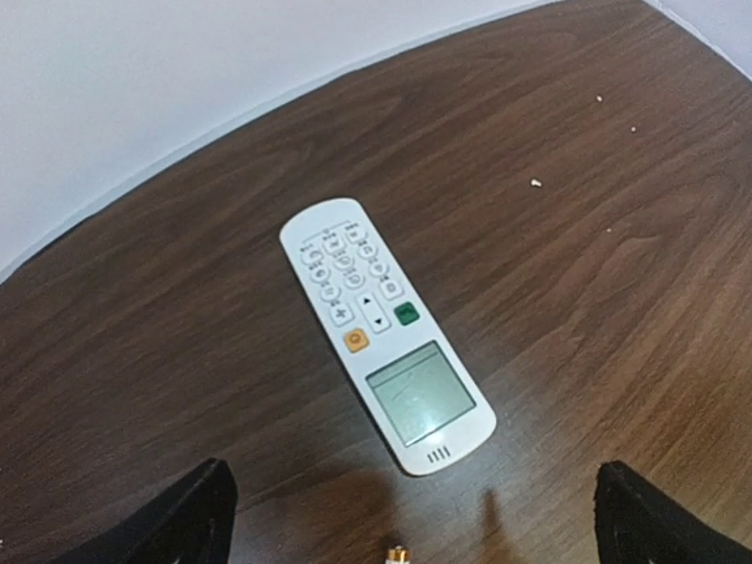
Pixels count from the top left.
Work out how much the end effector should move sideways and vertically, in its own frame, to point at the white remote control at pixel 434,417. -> 0.009 m right, 0.046 m down
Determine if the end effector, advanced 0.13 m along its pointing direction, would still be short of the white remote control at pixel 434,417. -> no
